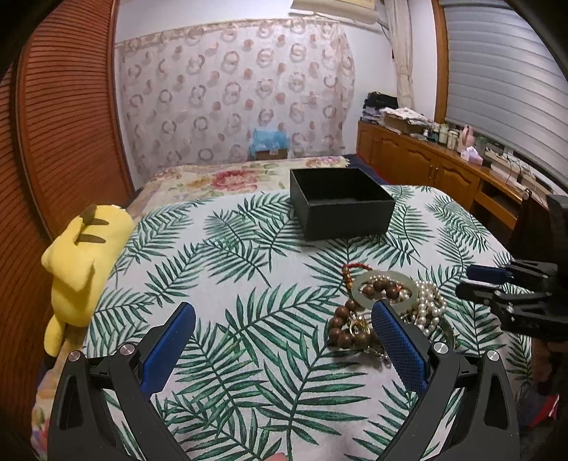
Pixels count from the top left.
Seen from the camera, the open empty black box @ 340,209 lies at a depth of 26 centimeters.
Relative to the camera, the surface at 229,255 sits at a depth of 27 centimeters.
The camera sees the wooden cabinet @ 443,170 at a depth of 113 centimeters.
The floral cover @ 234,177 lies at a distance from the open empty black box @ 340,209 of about 107 centimeters.
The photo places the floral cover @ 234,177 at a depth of 121 centimeters.
